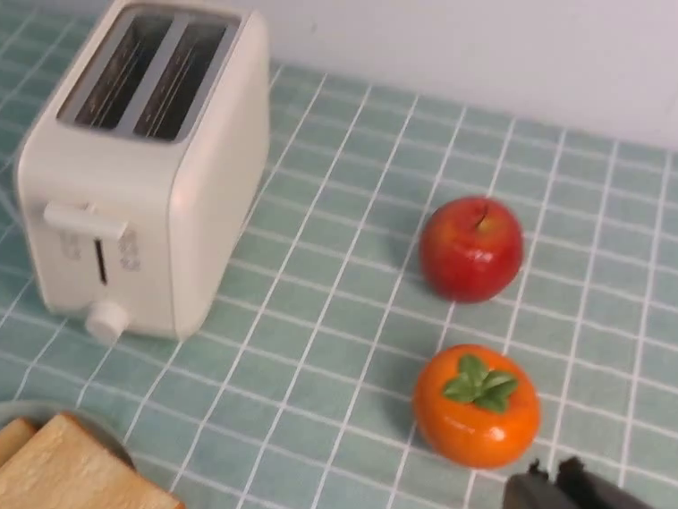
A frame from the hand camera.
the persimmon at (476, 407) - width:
8.4 centimeters
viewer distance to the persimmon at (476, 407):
54.0 centimeters
